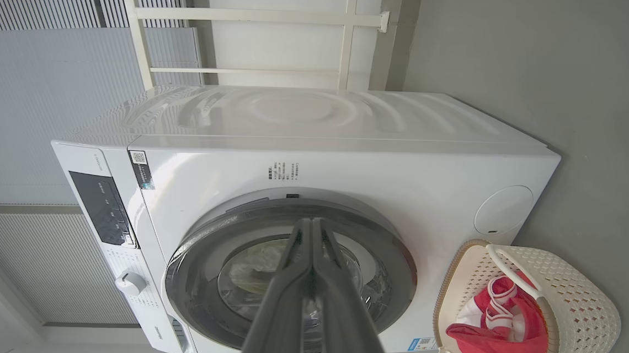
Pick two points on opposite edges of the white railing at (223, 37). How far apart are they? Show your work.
Physical size ≈ 75.5 cm
Edge pixels: (132, 37), (352, 37)
Size in the image = 352 − 132 = 220 px
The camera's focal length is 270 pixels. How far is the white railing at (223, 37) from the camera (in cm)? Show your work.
Distance = focal length × physical size ÷ size in the image = 270 × 75.5 ÷ 220 = 92.7 cm
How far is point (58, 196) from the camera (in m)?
1.269
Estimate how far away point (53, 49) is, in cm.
96.3
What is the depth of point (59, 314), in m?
1.667
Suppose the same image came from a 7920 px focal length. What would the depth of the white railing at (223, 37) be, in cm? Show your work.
Distance = focal length × physical size ÷ size in the image = 7920 × 75.5 ÷ 220 = 2718.0 cm
